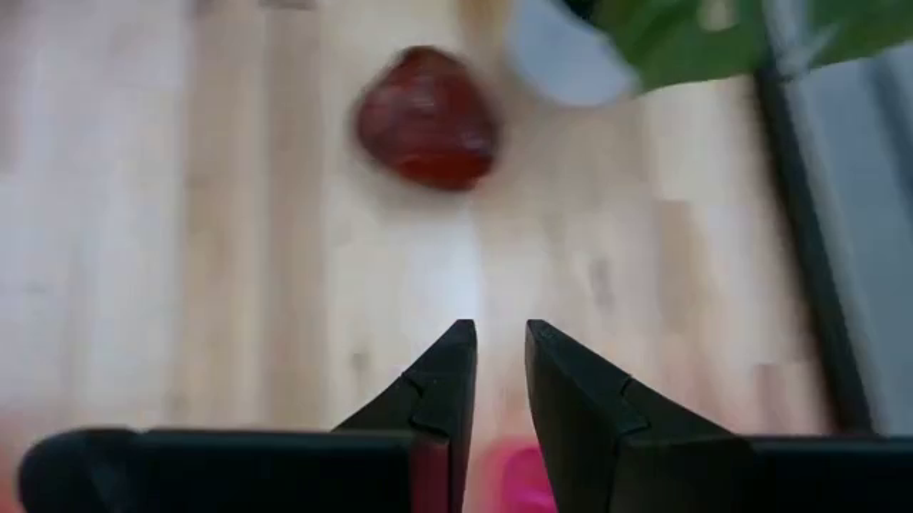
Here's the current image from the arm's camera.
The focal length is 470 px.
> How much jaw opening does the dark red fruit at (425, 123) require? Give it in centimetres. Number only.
7.6
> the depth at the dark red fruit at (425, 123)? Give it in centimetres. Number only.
24.3
